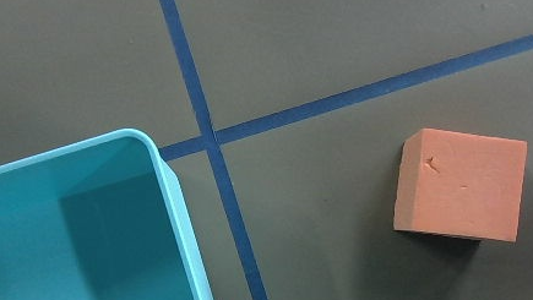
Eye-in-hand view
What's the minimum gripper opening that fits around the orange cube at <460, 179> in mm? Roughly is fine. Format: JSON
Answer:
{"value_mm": 74}
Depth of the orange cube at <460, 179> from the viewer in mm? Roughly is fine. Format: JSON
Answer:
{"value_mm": 333}
